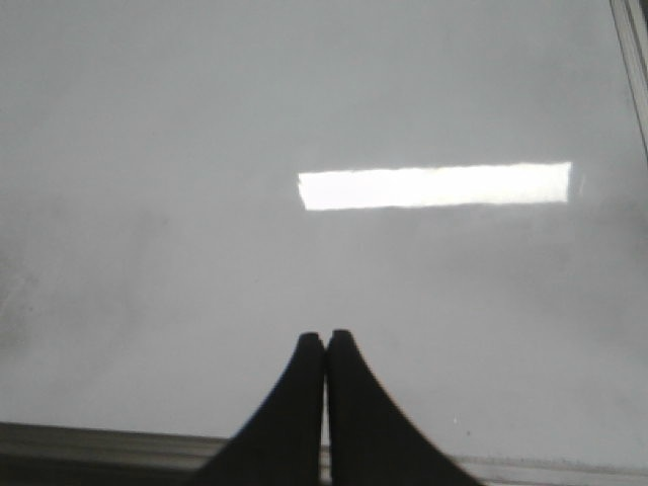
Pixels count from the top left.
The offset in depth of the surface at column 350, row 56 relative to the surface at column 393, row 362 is ninety millimetres.
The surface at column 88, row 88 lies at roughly three hundred ninety-four millimetres from the camera.
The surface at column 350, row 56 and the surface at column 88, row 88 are two hundred eight millimetres apart.
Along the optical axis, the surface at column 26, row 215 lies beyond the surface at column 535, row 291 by sixty-nine millimetres.
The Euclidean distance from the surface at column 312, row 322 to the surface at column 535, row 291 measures one hundred thirty-one millimetres.
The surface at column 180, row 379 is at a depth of two hundred ninety-six millimetres.
